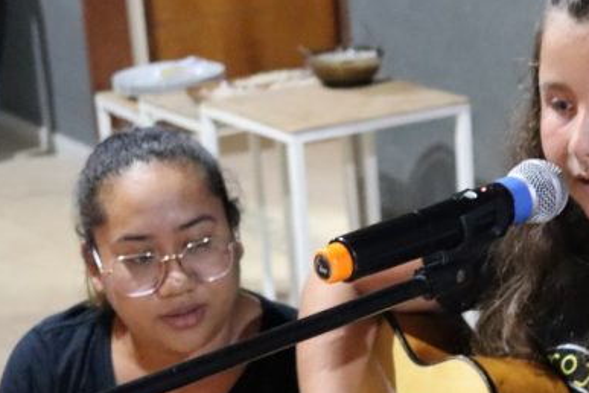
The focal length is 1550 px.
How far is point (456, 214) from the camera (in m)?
1.065
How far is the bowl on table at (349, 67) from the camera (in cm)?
354.1
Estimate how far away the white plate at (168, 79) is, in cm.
393.4
